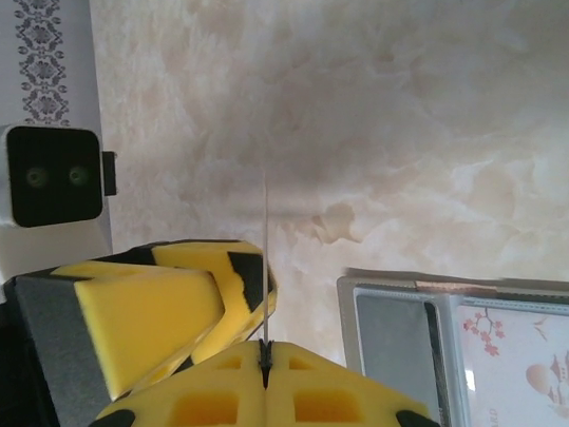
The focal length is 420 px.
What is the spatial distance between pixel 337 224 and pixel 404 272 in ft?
0.188

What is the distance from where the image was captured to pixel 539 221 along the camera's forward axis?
0.615 feet

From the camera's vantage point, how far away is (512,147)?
0.193 meters

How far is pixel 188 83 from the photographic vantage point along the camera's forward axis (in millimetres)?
426

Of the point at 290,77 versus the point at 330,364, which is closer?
the point at 330,364

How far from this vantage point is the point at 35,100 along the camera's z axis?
2.187ft

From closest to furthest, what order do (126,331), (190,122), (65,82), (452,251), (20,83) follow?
1. (126,331)
2. (452,251)
3. (190,122)
4. (20,83)
5. (65,82)

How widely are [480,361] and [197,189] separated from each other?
12.16 inches

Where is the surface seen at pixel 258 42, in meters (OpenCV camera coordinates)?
(-0.021, -0.137, 0.329)

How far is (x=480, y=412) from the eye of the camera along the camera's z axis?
20.7 cm

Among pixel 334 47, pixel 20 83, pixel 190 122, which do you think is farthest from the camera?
pixel 20 83

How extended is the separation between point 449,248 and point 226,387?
0.180 meters

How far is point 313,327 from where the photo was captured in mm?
311

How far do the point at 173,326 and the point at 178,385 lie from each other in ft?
0.163

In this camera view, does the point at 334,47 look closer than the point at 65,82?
Yes

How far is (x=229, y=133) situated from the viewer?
37.4 centimetres

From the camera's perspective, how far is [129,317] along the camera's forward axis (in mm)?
116

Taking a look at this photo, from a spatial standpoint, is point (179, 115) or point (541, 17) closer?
point (541, 17)

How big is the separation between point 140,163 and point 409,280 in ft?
1.379

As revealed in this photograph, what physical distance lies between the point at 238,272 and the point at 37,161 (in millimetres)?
97

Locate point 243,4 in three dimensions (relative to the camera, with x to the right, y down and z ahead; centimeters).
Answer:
(-3.4, -17.4, 34.0)

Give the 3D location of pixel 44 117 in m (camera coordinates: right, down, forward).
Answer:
(-0.404, -0.162, 0.675)

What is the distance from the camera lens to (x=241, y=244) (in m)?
0.168
